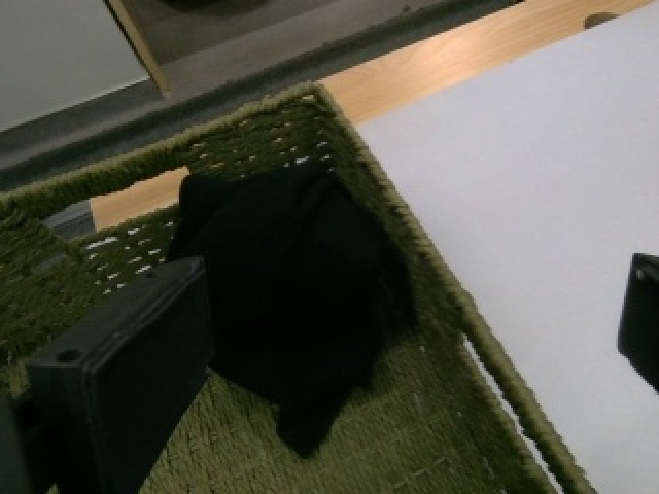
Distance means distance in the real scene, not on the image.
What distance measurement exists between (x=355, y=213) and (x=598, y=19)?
436 mm

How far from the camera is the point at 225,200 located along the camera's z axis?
21.4cm

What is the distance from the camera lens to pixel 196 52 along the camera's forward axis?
1491mm

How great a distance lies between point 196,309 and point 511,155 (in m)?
0.335

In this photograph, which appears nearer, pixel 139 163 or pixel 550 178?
pixel 139 163

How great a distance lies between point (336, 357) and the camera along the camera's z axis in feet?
0.820

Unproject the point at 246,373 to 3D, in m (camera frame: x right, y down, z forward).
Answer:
(-0.042, 0.064, 0.232)

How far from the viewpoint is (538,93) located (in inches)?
15.34

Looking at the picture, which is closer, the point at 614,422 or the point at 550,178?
the point at 614,422

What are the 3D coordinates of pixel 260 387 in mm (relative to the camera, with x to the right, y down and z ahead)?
(-35, 73, 234)

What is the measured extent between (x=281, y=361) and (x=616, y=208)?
10.65 inches

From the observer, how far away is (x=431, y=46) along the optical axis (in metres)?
0.469

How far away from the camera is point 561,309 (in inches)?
11.26

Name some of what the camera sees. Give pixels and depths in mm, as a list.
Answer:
- basket wall (5, 278): 267 mm

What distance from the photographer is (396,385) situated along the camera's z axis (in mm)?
271

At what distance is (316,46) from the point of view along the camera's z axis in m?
1.437

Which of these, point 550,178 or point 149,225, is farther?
point 550,178

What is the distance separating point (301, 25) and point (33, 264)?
145.2 cm
